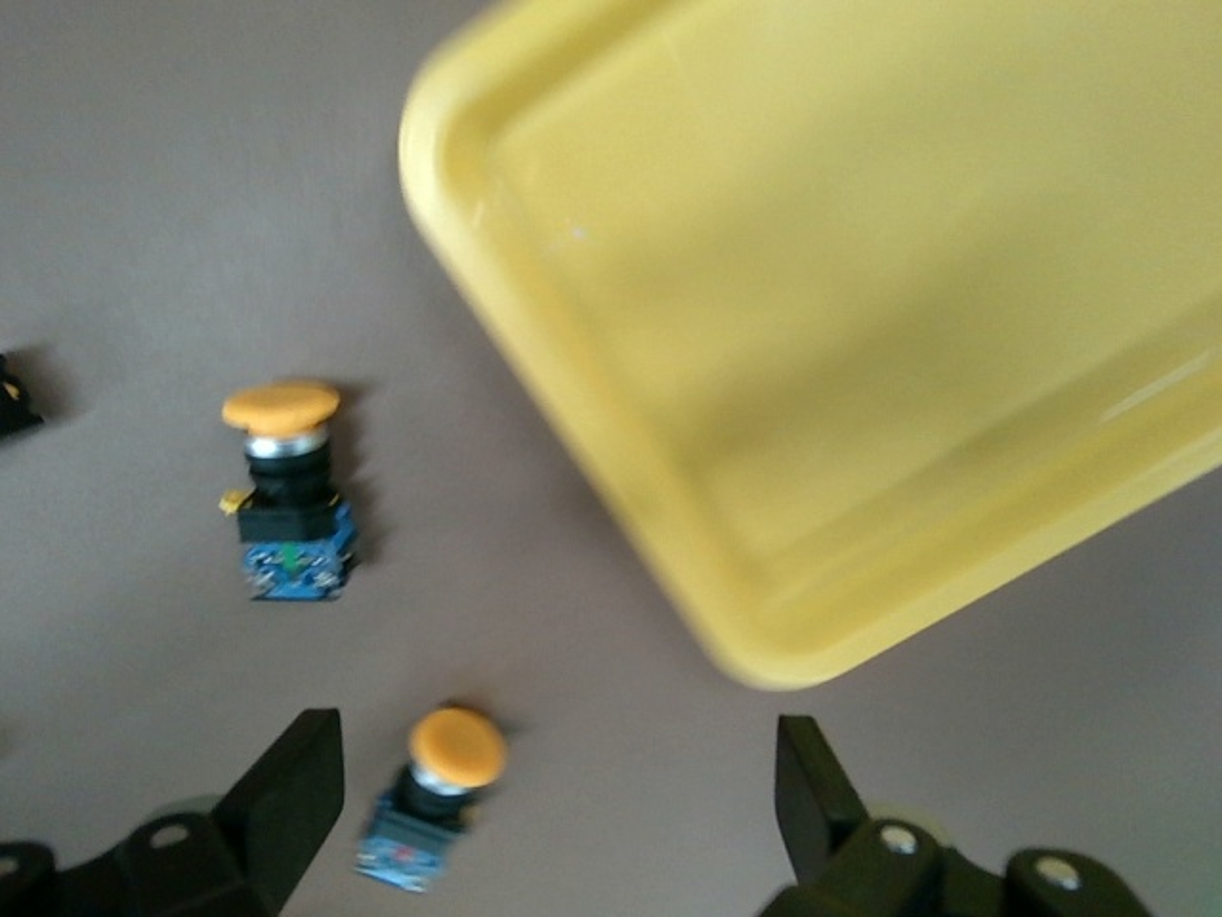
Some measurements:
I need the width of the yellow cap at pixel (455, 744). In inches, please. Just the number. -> 1.6
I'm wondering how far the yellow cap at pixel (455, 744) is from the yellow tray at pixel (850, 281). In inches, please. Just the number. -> 9.8
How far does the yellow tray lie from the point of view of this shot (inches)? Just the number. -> 11.0
